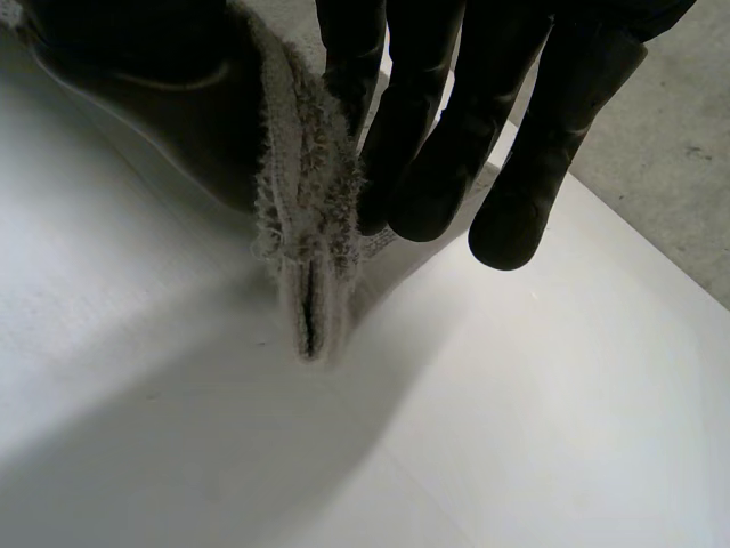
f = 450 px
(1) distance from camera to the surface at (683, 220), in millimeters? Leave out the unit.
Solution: 549
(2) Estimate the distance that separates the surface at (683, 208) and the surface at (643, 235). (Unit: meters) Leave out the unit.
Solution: 0.053
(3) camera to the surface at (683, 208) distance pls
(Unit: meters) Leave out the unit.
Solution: 0.545
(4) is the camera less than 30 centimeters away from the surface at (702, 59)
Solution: no
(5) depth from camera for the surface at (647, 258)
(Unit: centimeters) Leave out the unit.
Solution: 52.1
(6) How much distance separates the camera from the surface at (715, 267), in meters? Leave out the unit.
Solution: 0.547
